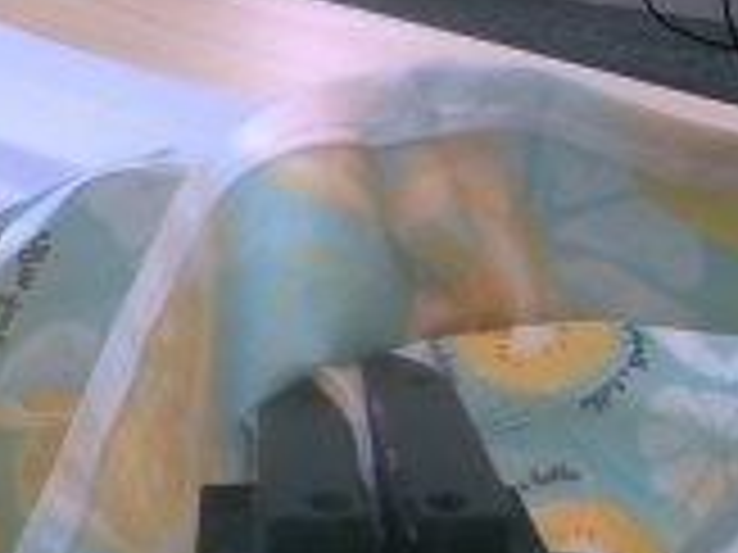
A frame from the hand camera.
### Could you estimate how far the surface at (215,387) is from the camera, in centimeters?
11.9 cm

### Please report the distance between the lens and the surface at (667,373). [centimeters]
29.1 cm

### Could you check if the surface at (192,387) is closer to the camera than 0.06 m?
No

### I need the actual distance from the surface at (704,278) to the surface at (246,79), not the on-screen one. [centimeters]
35.9 cm

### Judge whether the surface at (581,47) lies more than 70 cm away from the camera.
Yes

